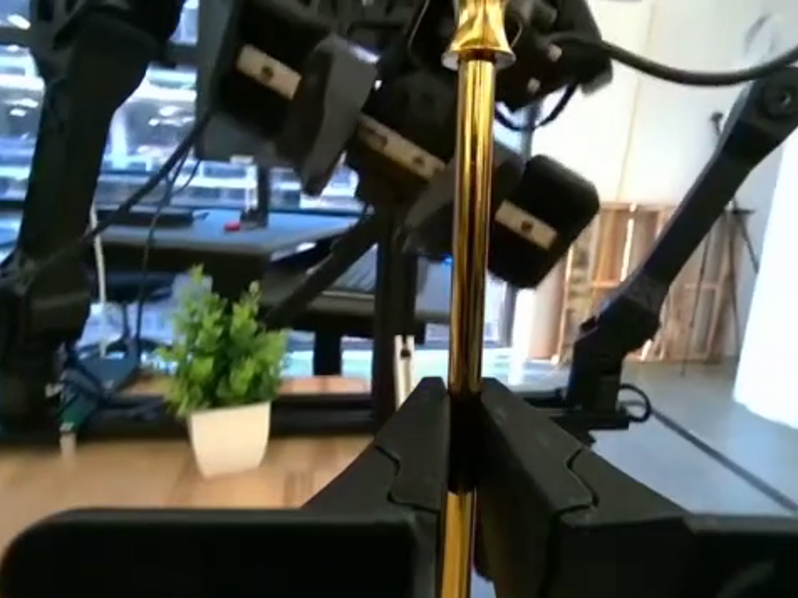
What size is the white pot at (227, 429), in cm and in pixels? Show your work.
Real size ~ 6.5 cm
Opposite edges: (193, 445), (269, 434)
Apparent size = sqrt((269 - 193)**2 + (445 - 434)**2) = 77 px
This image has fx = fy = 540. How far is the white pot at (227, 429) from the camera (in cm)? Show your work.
Distance = focal length * real size / apparent size = 540 * 6.5 / 77 = 45.6 cm
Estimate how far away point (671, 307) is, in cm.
348.4
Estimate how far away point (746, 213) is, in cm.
335.9
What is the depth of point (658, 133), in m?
2.926
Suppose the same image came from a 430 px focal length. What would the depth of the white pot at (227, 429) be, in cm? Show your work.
Distance = focal length * real size / apparent size = 430 * 6.5 / 77 = 36.3 cm
